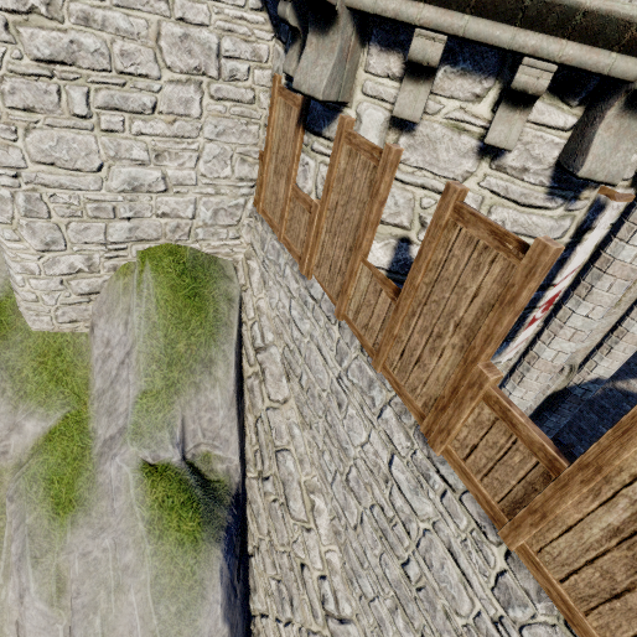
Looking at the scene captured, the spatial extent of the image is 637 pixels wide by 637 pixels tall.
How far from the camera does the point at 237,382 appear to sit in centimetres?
771

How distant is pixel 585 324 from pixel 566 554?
437cm

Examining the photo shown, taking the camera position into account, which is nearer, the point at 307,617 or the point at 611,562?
the point at 611,562

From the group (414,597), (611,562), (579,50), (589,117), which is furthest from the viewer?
(414,597)

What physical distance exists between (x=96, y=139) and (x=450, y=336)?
555 centimetres

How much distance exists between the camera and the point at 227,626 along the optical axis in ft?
23.0

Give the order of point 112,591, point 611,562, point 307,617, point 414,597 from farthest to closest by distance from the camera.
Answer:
1. point 307,617
2. point 112,591
3. point 414,597
4. point 611,562

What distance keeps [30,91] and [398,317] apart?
5.42 metres

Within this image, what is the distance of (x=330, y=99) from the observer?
4487 millimetres

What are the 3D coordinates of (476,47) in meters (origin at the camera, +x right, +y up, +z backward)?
(1.63, 2.80, -4.08)

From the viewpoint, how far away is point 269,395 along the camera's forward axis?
290 inches

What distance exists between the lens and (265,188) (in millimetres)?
6836

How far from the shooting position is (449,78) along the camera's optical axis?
430 cm

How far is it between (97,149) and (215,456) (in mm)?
5444

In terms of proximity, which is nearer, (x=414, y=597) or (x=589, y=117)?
(x=589, y=117)

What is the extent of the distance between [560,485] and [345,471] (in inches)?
131

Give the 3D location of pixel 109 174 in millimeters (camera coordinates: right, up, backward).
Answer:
(-3192, 2212, -5998)

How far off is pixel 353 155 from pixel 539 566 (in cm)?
423

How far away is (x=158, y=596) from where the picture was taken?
609cm

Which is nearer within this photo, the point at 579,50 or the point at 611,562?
the point at 611,562

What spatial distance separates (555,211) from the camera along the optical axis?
4.85m

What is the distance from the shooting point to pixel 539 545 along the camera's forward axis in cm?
311

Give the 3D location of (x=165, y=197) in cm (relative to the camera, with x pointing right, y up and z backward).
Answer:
(-257, 203, -660)
